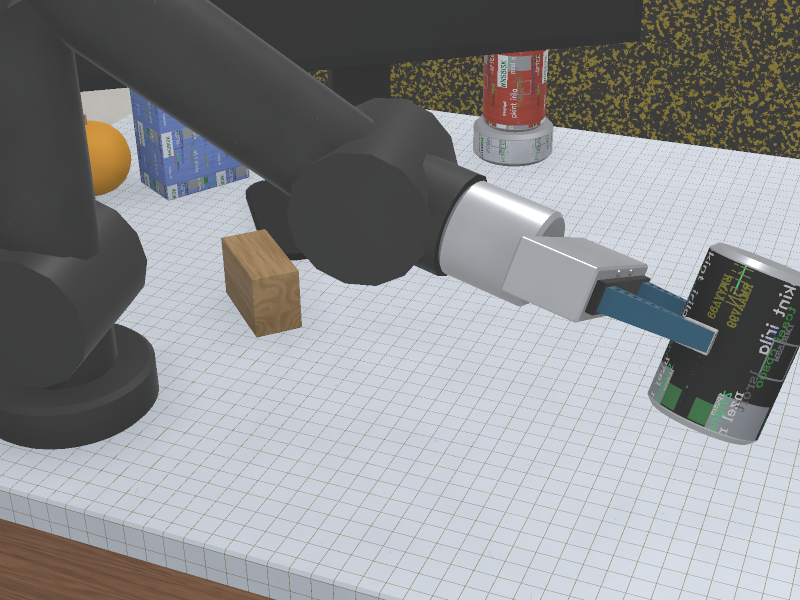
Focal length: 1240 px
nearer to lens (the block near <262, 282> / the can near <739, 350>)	the can
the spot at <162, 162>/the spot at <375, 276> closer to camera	the spot at <375, 276>
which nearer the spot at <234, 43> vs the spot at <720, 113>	the spot at <234, 43>
